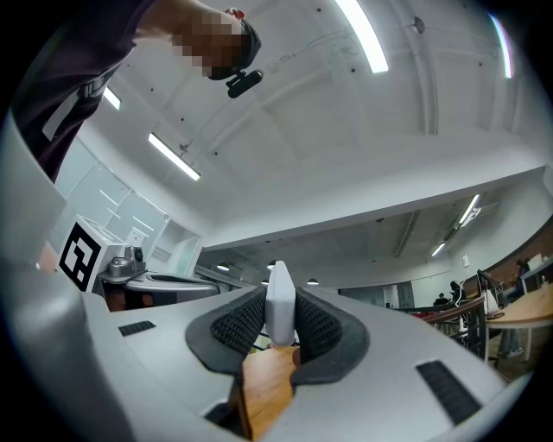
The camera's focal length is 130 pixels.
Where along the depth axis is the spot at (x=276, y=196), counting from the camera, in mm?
The camera is 3074 millimeters from the spot at (x=276, y=196).
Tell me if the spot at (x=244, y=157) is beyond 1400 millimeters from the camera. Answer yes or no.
Yes.
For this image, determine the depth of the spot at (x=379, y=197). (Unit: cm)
Somewhere near 166.2 centimeters.
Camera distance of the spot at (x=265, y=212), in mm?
Roughly 2964 millimeters.
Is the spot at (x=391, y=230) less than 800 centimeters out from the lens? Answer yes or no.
Yes.
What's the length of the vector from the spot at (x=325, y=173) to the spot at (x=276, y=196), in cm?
I'd say 119.8 centimeters.
